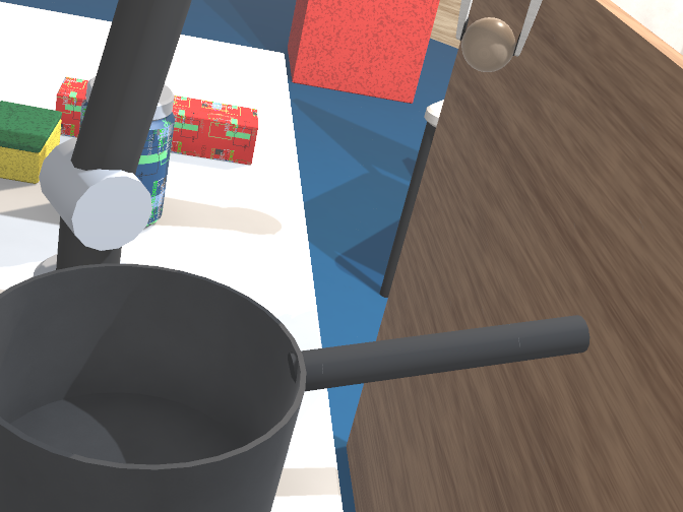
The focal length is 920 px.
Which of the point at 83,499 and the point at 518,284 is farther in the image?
the point at 518,284

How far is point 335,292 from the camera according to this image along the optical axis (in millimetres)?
2105

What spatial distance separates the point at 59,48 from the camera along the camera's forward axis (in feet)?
3.596

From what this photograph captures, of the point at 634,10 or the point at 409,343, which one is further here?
the point at 634,10

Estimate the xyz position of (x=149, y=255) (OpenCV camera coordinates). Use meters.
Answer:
(-0.152, 0.000, 0.734)

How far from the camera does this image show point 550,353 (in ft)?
1.726

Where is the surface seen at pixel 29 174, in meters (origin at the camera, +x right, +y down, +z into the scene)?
(-0.266, -0.070, 0.788)

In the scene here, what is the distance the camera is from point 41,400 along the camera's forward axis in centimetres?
54.8

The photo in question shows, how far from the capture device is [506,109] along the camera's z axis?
107.0 cm

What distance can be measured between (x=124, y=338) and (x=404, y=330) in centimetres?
85.0

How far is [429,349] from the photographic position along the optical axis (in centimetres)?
50.7

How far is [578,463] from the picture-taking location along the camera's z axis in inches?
30.48

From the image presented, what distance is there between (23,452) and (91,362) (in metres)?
0.160

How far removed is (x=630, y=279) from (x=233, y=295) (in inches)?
13.85

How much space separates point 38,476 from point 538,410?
1.853 ft

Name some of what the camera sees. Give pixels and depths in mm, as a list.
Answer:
- pot [167, 389]: 578 mm
- sponge [15, 141]: 777 mm
- ball [488, 45]: 719 mm

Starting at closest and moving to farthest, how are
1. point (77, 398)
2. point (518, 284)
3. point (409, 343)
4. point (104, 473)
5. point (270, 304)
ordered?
point (104, 473) → point (409, 343) → point (77, 398) → point (270, 304) → point (518, 284)

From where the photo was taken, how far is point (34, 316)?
514 millimetres
